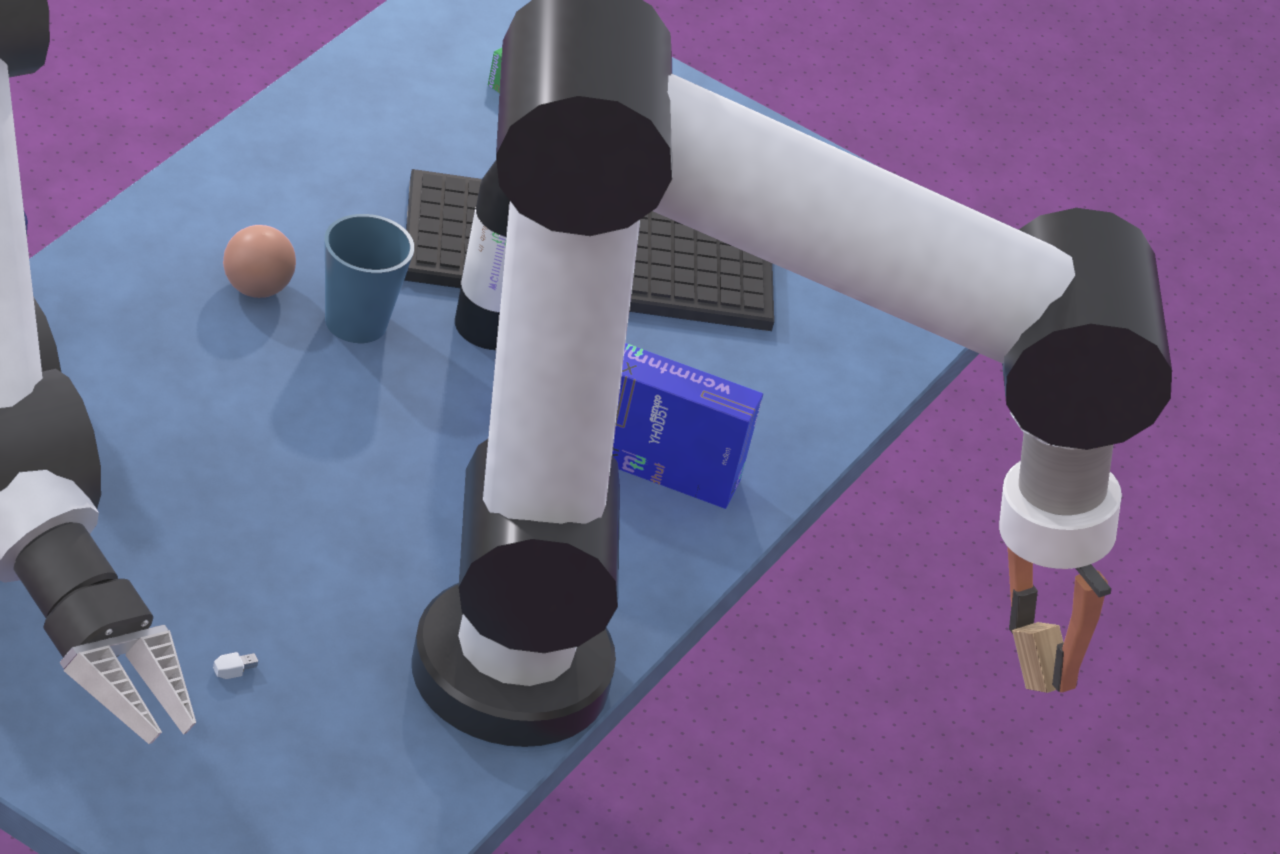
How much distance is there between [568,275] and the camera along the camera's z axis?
7.885 ft

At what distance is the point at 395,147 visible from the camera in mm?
3133

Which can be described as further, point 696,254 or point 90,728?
point 696,254

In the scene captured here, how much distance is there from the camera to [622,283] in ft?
7.977

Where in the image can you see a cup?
[364,275]

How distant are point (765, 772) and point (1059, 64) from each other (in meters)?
1.269

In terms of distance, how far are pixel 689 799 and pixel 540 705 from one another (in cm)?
90.5

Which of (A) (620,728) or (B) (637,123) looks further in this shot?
(A) (620,728)

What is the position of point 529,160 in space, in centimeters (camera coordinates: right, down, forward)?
(-6.8, -16.4, 231.9)

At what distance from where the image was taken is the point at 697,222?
2.383 m

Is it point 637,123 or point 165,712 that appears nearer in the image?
point 637,123

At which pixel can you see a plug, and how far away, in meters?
(234, 665), 2.653 meters

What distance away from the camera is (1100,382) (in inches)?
96.51

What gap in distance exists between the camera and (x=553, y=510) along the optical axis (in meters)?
2.542

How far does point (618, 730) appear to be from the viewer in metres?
3.578

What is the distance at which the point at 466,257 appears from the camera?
294.0cm

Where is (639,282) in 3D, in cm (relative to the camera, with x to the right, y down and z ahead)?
(0.0, -11.6, 303.3)

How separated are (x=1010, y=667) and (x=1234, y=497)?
15.62 inches

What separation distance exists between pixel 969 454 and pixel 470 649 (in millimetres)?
1390
